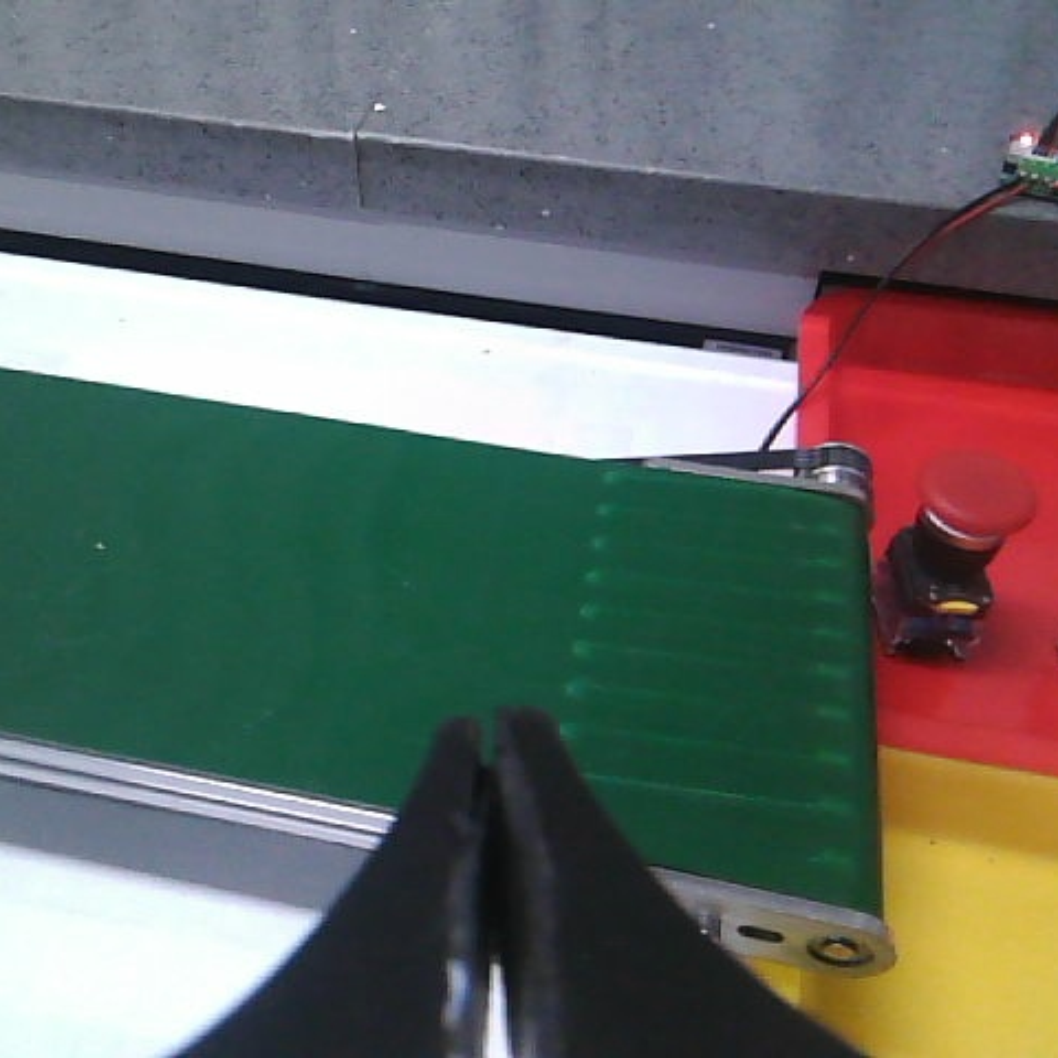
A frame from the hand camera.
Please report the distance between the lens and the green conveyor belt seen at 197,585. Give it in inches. Approx. 13.6 inches.
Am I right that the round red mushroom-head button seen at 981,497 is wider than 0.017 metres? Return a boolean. True
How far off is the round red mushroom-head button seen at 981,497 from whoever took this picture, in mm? Approx. 361 millimetres.
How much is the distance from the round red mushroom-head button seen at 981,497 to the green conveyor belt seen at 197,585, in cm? Approx. 25.8 centimetres.
